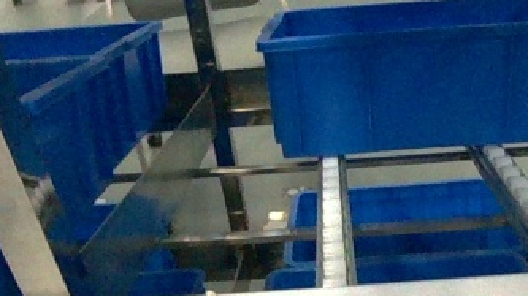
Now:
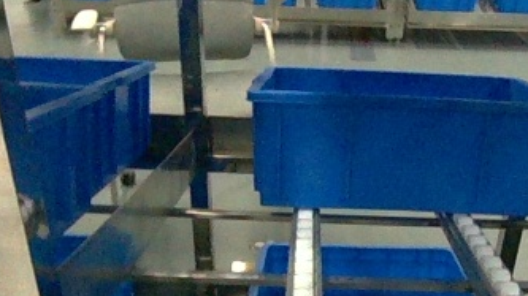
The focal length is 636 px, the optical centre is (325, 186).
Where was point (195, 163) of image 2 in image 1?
[215, 120]
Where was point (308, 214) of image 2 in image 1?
[333, 162]
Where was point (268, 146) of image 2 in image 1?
[285, 97]
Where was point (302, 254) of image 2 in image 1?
[329, 205]
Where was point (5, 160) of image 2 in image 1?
[4, 149]
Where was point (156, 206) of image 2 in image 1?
[179, 169]
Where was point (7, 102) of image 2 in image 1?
out of view
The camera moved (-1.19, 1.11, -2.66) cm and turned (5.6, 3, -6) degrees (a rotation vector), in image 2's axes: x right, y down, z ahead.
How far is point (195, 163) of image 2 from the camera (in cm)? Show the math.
Same point in image 1: (215, 120)
Lens distortion: small
With the camera's turn undone = (215, 120) rotated by (-5.6, -3, 6) degrees = (186, 169)
Shift in x = 186 - 195 = -9 px, too small to triangulate
Estimated depth ~ 116.8 cm
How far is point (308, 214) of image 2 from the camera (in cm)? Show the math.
Same point in image 1: (333, 162)
Lens distortion: small
With the camera's turn undone = (333, 162) rotated by (-5.6, -3, 6) degrees = (299, 223)
Shift in x = 299 - 308 = -9 px, too small to triangulate
Estimated depth ~ 89.7 cm
